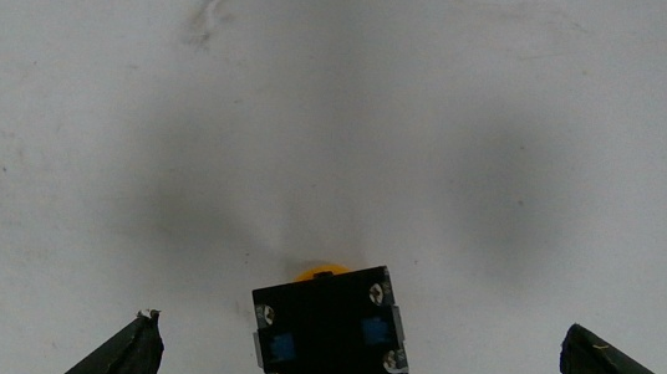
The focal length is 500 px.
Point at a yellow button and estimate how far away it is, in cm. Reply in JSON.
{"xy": [330, 337], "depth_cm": 11.8}
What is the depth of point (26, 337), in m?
0.192
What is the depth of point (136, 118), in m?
0.203
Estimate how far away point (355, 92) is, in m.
0.202
